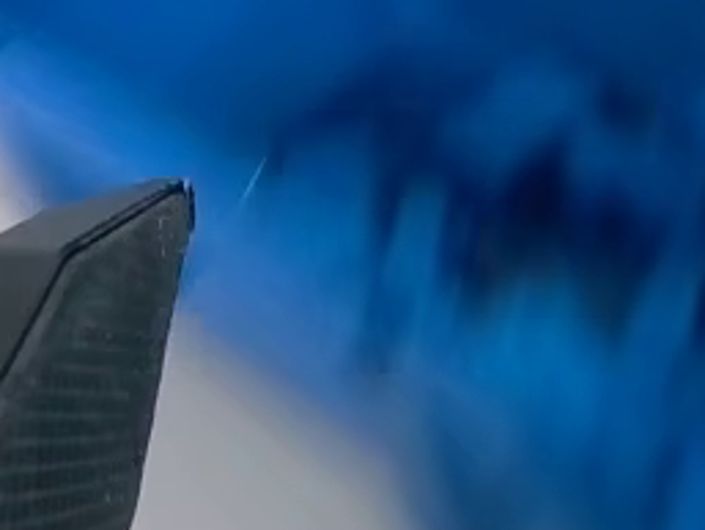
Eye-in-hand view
1. Need to know if the spot at pixel (45, 262) is further from the camera than the spot at pixel (464, 462).
No.
2. Need to know if the spot at pixel (105, 421) is further from the camera than the spot at pixel (646, 182).
No.
3. Need to know if the spot at pixel (116, 385) is further from the camera than the spot at pixel (643, 366).
No.
4. Guess how far the spot at pixel (635, 352) is from the lens. A rough figure will do. Say it as you would aloud.
Eighteen centimetres.
